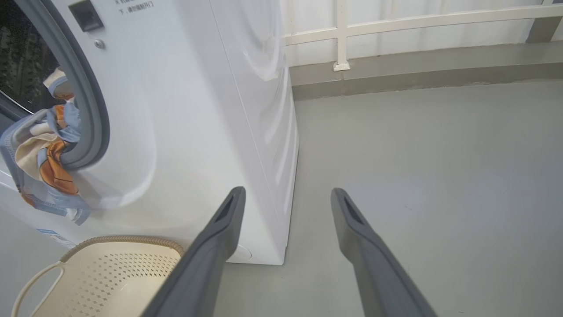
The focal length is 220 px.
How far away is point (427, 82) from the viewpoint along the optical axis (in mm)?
716

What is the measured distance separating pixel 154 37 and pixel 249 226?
0.237 metres

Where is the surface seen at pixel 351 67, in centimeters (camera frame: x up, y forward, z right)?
(33.9, 81.5, 26.5)

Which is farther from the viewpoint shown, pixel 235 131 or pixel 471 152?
pixel 471 152

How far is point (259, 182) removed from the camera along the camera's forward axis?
0.865ft

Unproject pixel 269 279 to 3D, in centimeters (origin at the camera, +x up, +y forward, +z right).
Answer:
(-21.8, 38.2, -2.2)

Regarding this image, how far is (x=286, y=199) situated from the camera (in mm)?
420

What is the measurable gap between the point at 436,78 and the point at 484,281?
631 mm

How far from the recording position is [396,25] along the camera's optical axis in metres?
0.726

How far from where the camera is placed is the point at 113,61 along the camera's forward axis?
175 mm

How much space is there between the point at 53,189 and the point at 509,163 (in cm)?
80.7

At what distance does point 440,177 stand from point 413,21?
0.569 m

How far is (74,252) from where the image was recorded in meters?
0.371

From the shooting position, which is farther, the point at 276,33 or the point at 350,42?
the point at 350,42

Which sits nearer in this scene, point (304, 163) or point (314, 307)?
point (314, 307)

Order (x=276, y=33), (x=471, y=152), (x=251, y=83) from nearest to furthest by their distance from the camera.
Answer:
(x=251, y=83), (x=276, y=33), (x=471, y=152)

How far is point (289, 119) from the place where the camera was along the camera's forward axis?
1.566 ft

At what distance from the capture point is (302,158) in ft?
1.932

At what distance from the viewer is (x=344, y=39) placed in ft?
2.456

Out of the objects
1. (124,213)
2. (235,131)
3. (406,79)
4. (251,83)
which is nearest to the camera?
(235,131)

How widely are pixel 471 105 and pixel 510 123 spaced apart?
10.7 centimetres

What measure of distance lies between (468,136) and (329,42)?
54.5 cm

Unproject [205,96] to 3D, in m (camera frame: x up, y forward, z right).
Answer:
(0.047, 0.165, -0.058)
